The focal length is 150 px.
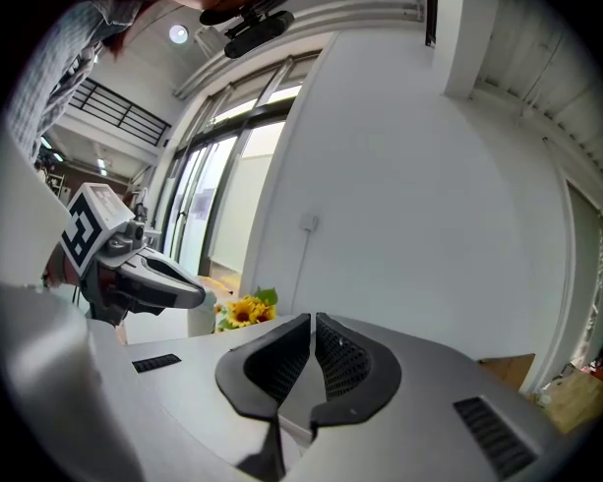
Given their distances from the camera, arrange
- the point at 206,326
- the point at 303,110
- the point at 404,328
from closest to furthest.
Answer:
the point at 206,326
the point at 404,328
the point at 303,110

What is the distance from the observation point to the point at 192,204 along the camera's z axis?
192.7 centimetres

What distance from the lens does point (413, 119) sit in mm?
590

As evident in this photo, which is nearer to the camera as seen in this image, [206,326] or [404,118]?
[206,326]

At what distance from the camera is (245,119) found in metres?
1.58

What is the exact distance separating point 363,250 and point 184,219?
241.8 centimetres

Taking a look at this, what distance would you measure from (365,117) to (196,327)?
1264 millimetres

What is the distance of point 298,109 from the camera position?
3.026ft

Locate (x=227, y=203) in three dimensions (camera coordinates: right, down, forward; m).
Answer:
(-0.843, -0.430, 1.587)

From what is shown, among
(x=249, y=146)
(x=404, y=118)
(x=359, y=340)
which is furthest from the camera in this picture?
(x=249, y=146)

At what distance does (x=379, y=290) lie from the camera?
1.952ft

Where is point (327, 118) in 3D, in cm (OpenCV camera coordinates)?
(16.1, -82.2, 82.3)

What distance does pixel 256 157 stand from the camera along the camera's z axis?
4.935 ft

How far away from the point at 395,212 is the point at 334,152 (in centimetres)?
47.9

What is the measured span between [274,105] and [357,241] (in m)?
1.85

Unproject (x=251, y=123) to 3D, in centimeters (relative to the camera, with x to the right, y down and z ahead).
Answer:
(-67.3, -153.2, 161.1)

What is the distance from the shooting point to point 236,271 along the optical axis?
4.570 feet

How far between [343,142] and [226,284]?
164.3 centimetres

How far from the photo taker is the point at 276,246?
839mm

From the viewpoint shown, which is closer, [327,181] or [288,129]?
[327,181]

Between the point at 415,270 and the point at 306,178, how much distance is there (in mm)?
733

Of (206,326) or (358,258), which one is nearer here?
(206,326)

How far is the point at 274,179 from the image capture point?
2.941 feet
